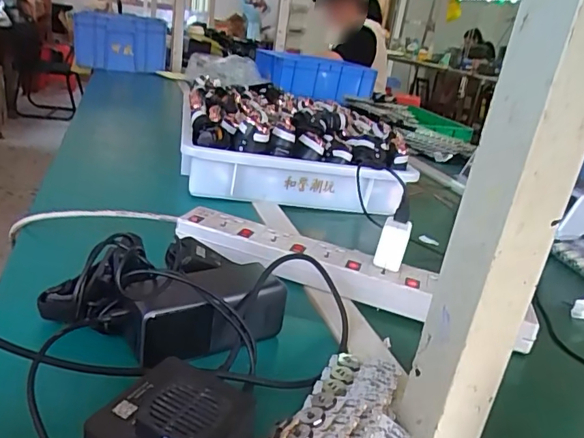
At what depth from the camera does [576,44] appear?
9.42 inches

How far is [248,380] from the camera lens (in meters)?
0.35

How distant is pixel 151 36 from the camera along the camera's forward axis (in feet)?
7.08

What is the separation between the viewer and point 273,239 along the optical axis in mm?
557

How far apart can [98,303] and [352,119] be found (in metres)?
0.74

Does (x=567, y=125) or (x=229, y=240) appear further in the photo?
(x=229, y=240)

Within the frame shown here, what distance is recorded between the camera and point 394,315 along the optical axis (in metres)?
0.52

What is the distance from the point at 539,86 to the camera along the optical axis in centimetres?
25.0

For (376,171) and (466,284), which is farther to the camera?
(376,171)

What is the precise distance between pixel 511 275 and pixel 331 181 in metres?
0.50

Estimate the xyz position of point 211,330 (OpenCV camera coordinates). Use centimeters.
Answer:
(-6.7, 9.2, 40.6)

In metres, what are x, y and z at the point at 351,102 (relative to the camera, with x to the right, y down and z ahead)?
(0.196, -0.388, 1.661)

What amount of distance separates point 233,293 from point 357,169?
1.331 feet

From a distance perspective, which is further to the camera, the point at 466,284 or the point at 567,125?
the point at 466,284

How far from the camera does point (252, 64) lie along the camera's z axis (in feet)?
6.82

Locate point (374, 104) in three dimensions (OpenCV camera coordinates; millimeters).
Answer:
(258, -359, 1559)

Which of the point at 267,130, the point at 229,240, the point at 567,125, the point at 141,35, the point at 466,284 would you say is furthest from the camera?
the point at 141,35

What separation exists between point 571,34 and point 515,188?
0.252 feet

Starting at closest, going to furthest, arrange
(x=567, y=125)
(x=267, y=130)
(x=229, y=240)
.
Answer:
(x=567, y=125)
(x=229, y=240)
(x=267, y=130)

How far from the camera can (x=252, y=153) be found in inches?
28.75

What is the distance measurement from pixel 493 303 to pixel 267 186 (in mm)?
507

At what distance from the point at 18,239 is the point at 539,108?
0.58 metres

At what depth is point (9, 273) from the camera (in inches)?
23.53
